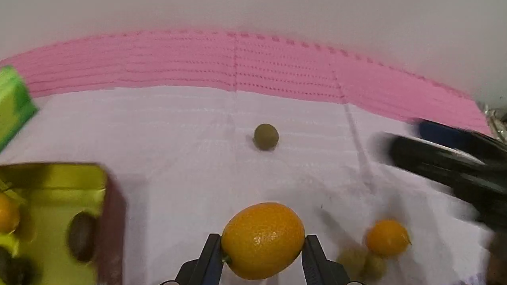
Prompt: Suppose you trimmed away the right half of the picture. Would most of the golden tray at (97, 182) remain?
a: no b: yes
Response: b: yes

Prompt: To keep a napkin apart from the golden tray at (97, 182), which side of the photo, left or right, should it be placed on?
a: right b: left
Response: a: right

